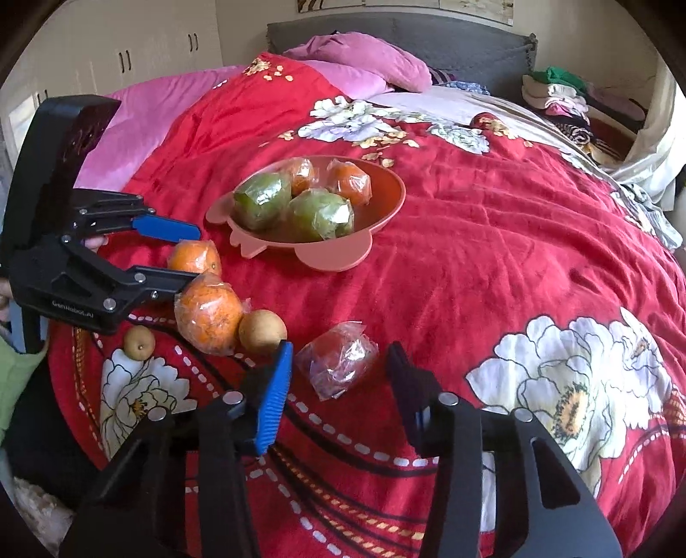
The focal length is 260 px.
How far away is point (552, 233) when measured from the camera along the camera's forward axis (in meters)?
0.17

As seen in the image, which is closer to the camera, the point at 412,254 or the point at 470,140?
the point at 412,254

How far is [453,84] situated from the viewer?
120.5cm

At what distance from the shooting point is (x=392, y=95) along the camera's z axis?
2.437 ft

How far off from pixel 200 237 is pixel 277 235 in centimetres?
7.2

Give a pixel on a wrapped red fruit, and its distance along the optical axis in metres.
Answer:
(338, 365), 0.103 metres

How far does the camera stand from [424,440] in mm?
65

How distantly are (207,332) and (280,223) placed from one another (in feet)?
0.36

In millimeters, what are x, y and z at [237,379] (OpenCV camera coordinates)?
(-54, 51, 126)

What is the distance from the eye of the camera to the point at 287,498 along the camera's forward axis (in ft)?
0.27

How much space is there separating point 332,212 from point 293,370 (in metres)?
0.10

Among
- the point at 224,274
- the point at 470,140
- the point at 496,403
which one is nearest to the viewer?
the point at 496,403

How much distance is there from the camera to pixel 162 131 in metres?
0.32

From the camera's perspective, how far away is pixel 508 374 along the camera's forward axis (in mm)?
103

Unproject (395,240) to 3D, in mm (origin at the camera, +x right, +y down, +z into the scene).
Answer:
(38, -29, 174)

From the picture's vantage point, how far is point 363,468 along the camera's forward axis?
0.09m

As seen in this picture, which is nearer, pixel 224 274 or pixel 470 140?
pixel 224 274

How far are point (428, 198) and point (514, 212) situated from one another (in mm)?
81
